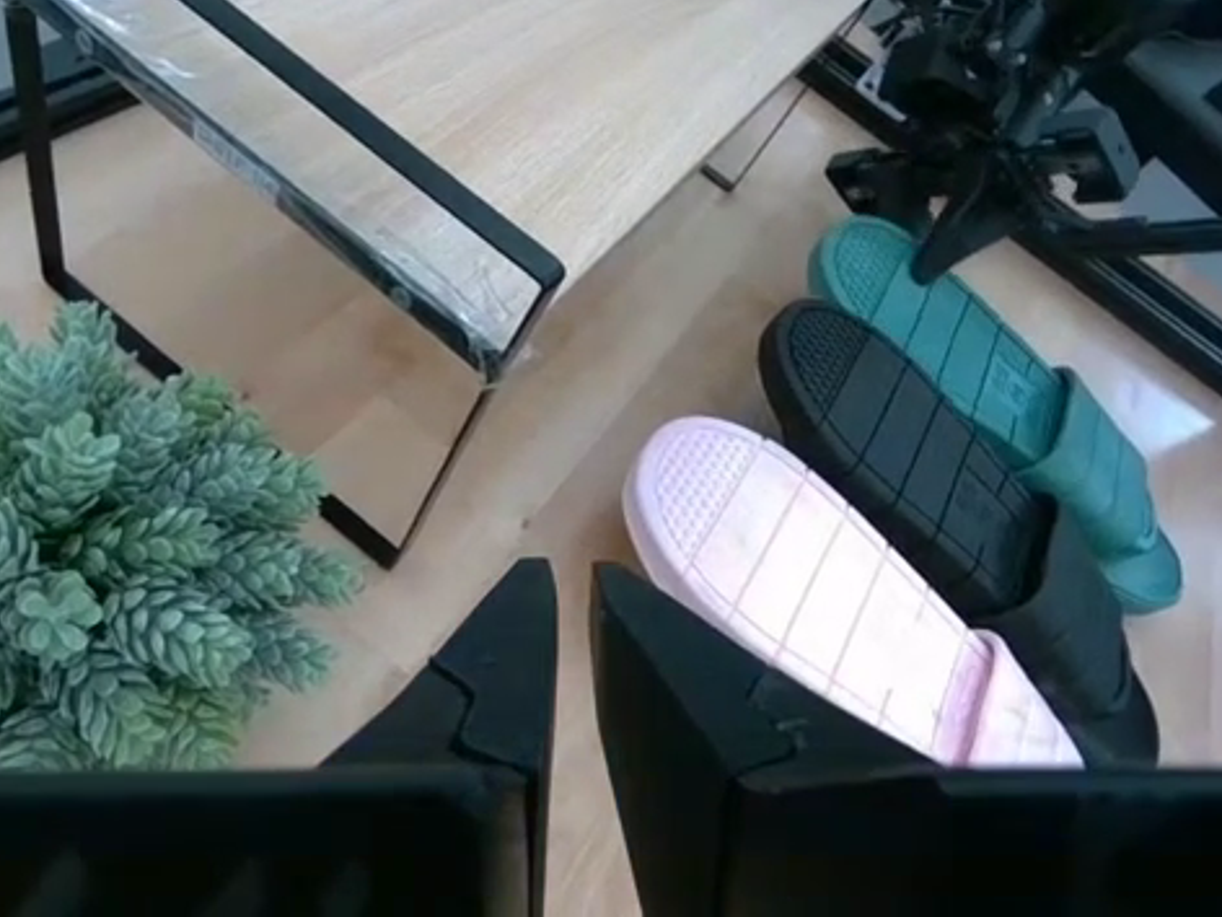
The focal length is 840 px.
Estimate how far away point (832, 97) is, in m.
0.691
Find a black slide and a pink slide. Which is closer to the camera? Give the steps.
Black slide: pixel (878, 436), depth ~ 39.8 cm
Pink slide: pixel (759, 550), depth ~ 35.3 cm
Compare the depths: 35.3 < 39.8
Closer to the camera: pink slide
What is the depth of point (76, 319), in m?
0.235
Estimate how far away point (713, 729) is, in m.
0.065
